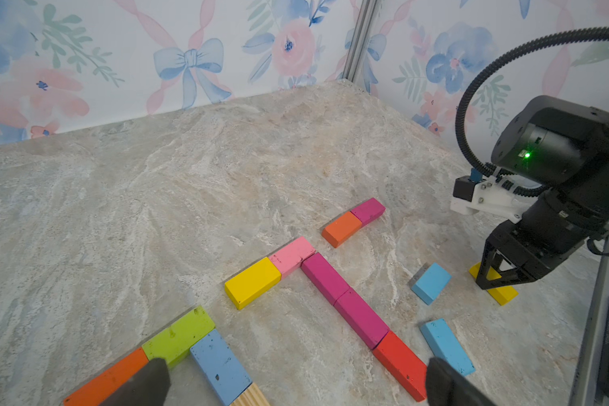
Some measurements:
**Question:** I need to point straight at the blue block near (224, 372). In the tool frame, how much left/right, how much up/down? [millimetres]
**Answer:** 67mm left and 144mm down

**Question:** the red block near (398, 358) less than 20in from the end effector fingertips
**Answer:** Yes

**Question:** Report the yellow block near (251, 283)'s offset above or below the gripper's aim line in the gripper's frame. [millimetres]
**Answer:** 118mm down

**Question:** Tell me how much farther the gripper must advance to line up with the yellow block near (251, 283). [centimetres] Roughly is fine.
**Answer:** 18cm

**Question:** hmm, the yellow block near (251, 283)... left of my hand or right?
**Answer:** Left

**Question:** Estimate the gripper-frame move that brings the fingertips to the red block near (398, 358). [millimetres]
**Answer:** 106mm right, 167mm down and 127mm forward

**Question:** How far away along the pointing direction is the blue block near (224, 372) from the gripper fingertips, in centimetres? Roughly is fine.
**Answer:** 10cm

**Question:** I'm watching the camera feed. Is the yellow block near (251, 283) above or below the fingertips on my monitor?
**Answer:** Above

